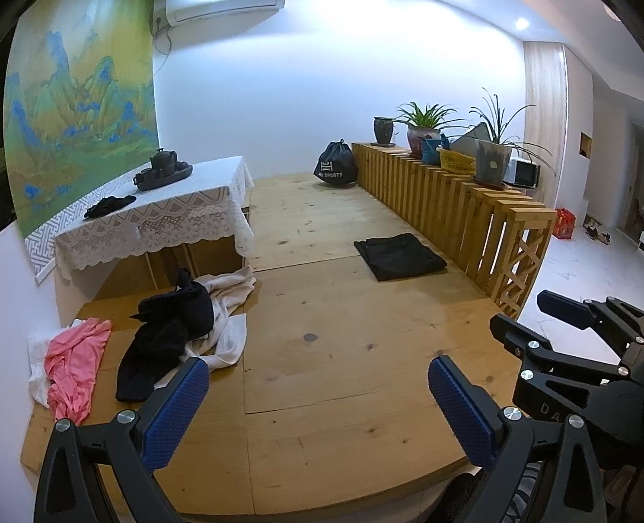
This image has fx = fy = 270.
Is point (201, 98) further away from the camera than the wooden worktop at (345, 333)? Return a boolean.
true
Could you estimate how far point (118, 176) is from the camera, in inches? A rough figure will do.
41 inches
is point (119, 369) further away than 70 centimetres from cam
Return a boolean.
false
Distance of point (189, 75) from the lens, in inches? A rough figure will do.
56 inches
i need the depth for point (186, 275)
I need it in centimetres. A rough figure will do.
61 centimetres
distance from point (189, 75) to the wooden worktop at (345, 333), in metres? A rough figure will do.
2.05 metres
